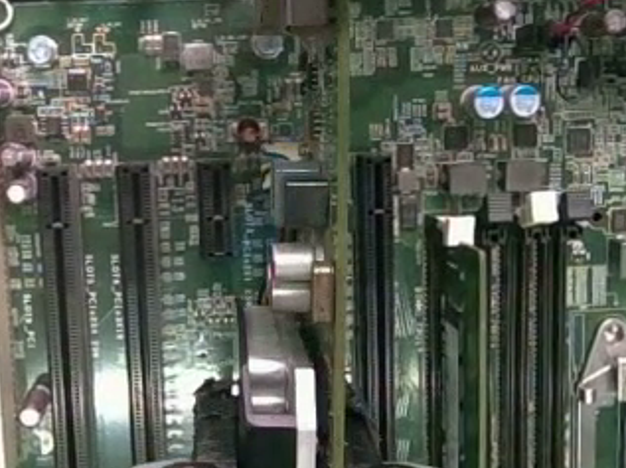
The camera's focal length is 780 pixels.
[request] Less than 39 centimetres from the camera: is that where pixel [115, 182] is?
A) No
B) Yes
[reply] B
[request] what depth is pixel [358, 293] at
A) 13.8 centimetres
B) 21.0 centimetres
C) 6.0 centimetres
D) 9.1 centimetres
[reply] B
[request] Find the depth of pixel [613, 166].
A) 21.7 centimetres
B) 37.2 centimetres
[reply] A
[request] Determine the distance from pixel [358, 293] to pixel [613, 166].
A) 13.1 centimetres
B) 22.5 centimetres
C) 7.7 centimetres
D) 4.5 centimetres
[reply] C
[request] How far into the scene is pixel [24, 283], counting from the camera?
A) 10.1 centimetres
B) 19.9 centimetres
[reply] B
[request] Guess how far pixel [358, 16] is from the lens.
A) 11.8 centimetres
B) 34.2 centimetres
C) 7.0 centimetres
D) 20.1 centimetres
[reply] D
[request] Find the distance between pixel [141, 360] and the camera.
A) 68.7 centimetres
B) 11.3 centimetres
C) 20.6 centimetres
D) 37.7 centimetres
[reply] C
